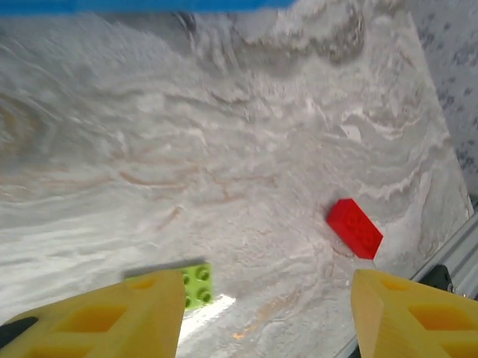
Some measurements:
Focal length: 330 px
**Question:** If the picture were rotated 90 degrees clockwise, would the red brick at pixel x=354, y=228 appear below or above the green brick at pixel x=199, y=284?
**Answer:** below

**Question:** If you nudge a selection box from the red brick at pixel x=354, y=228 to the green brick at pixel x=199, y=284 on this image using arrow keys, do you press left or right?
**Answer:** left

